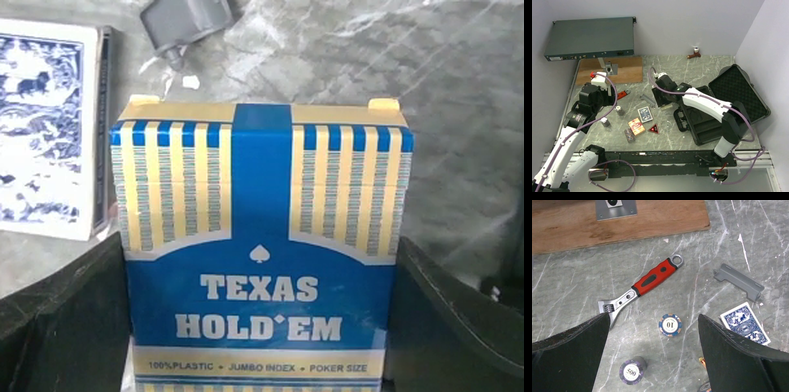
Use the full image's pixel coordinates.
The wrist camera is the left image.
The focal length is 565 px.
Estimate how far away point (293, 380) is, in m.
0.145
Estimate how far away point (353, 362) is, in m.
0.143
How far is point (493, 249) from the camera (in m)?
0.260
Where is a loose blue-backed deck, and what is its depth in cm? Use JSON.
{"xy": [19, 126], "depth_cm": 23.3}
